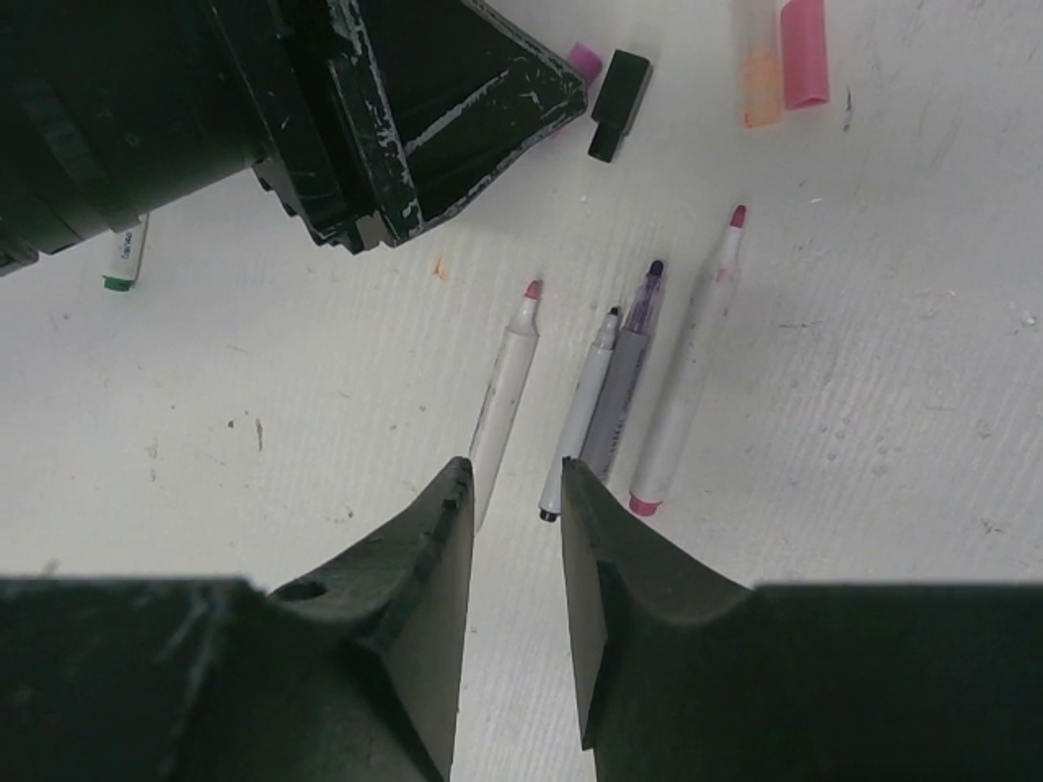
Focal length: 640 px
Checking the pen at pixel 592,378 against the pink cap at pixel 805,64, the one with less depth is the pink cap.
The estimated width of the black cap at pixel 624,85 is 0.014 m.
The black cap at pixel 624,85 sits 0.205 m from the camera.
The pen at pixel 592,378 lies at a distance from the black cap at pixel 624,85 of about 0.099 m.
